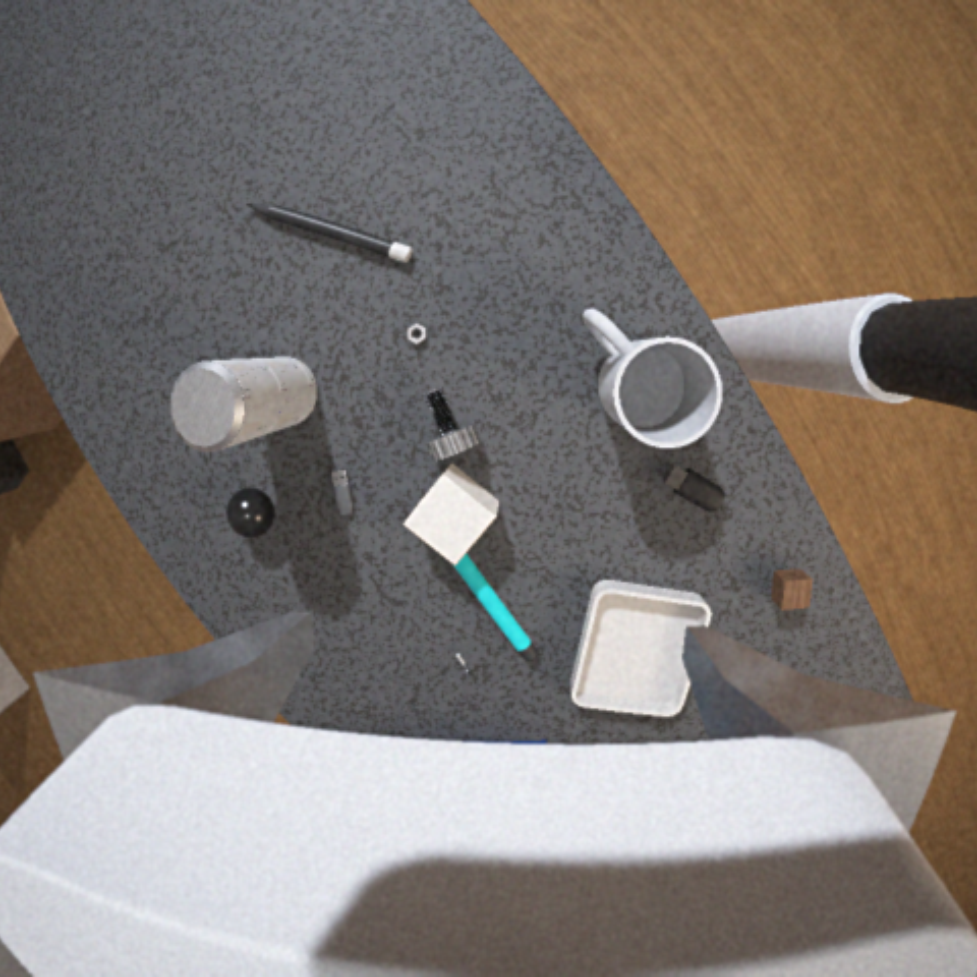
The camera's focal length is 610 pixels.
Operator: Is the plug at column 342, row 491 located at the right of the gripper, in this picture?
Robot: No
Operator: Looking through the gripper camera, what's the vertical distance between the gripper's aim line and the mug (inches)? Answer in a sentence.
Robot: Aligning the fingers with the mug, as seen in the wrist camera, takes a vertical move of 1.7 inches up.
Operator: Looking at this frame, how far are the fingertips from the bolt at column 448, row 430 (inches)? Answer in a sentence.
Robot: The separation between the fingertips and the bolt at column 448, row 430 measures 11.7 inches.
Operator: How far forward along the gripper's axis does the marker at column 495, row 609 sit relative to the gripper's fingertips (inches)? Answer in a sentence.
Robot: Looking down the gripper's axis, the fingertips are behind the marker at column 495, row 609 by 12.0 inches.
